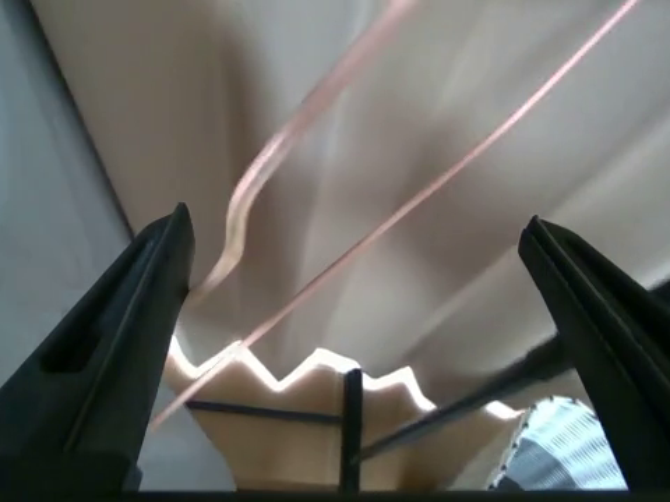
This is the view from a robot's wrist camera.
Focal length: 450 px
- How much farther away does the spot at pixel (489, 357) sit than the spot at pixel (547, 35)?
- 487 mm
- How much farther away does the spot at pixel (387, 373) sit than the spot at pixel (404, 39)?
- 687 mm
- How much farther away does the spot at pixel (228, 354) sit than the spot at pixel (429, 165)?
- 472 mm
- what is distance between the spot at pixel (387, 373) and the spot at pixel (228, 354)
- 367 mm
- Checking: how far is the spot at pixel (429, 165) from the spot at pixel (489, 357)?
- 484 mm
